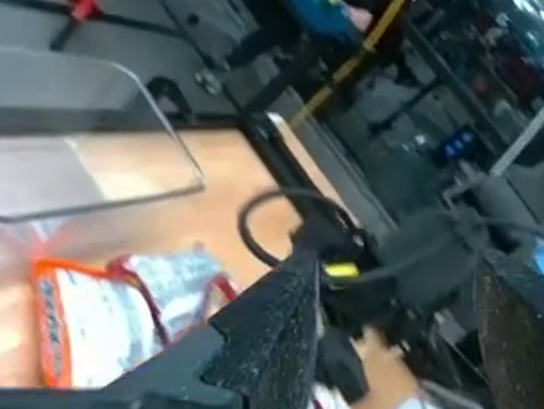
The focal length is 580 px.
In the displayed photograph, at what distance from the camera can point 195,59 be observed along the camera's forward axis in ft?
9.740

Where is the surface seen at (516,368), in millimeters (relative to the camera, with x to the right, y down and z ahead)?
(36, 24, 82)

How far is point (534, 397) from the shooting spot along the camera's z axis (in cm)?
7.7

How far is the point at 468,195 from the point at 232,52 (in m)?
2.438

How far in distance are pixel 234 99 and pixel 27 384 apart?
259.7 centimetres

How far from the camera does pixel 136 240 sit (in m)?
0.606

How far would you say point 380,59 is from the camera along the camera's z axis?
11.376 feet

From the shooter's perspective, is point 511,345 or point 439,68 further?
point 439,68

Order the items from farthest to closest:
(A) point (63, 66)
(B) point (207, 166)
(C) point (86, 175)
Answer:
(B) point (207, 166) > (C) point (86, 175) > (A) point (63, 66)

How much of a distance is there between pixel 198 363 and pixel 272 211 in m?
0.777

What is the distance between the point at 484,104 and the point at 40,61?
124.46 inches

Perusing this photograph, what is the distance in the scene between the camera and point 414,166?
351.4cm

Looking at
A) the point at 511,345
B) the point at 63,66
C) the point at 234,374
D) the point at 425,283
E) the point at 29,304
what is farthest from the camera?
the point at 63,66

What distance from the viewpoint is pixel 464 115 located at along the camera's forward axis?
3.325m

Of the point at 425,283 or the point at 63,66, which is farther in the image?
the point at 63,66

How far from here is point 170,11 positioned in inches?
119.10

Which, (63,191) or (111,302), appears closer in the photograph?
(111,302)

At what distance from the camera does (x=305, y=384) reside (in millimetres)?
92

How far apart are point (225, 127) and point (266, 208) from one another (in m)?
0.143

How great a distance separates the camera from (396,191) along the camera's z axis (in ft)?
11.784

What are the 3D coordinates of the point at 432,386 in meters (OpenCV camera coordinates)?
(0.181, 0.204, 0.643)

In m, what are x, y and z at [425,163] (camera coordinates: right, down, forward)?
(0.950, -0.254, 3.483)

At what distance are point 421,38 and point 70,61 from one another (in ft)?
10.280
